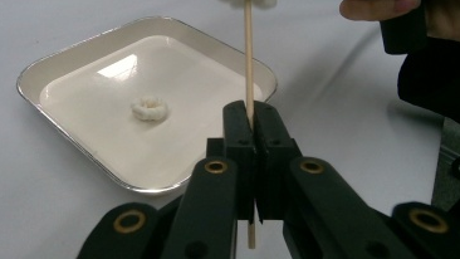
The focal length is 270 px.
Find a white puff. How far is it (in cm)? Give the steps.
Position in the image: (148, 106)
Edge pixels: (132, 108), (167, 108)
Apparent span = 167 - 132 = 35 px
Physical span ~ 2.4 cm
Distance from the camera = focal length * physical span / apparent span = 270 * 2.4 / 35 = 18.5 cm
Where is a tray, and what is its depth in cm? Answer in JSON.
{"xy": [155, 58], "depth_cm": 24.8}
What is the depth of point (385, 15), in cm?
17.6
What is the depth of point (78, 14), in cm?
29.0
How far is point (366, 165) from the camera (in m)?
0.194
